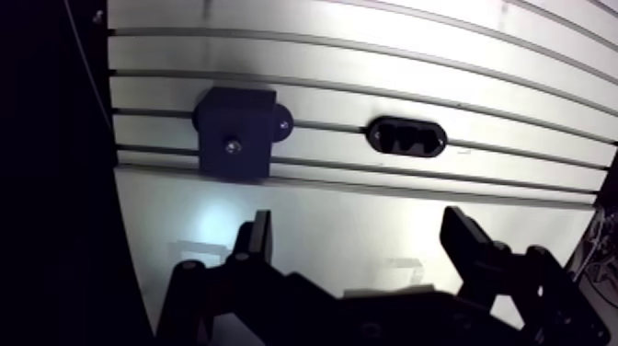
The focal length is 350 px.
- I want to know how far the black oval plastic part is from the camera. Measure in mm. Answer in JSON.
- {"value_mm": 408}
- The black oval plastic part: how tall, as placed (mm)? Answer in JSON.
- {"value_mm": 23}
